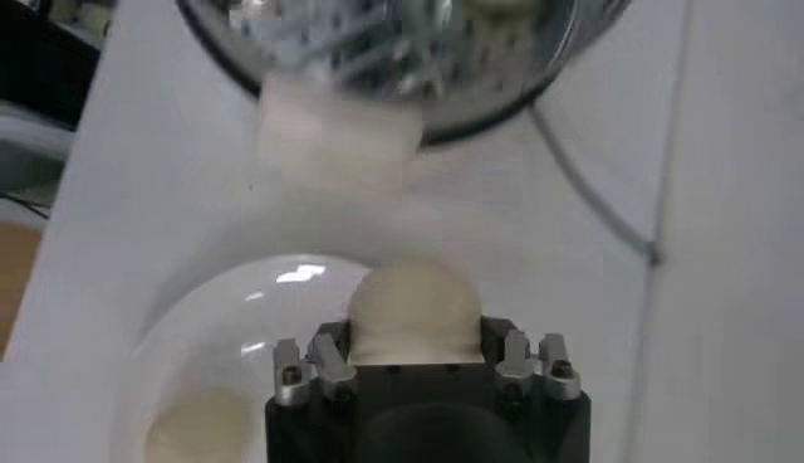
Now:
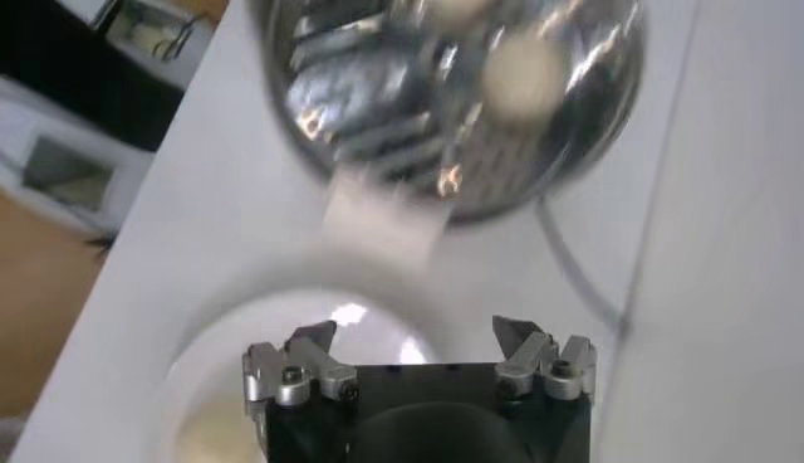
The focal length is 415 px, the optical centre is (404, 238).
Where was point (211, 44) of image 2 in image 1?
out of view
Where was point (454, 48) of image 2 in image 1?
out of view
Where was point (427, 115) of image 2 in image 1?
[386, 8]
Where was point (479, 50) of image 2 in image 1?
out of view
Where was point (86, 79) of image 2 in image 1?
[23, 64]
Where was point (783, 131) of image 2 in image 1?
out of view
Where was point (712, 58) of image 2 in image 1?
out of view
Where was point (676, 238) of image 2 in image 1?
[704, 144]
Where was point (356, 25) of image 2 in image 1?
out of view
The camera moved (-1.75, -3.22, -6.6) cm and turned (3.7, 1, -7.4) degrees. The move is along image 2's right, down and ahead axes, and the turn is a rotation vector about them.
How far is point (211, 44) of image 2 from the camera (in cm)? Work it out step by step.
Match in image 1: out of view, so can't triangulate
Estimated depth ≈ 48.0 cm
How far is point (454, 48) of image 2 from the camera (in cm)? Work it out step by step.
Match in image 1: out of view, so can't triangulate
Estimated depth ≈ 35.6 cm
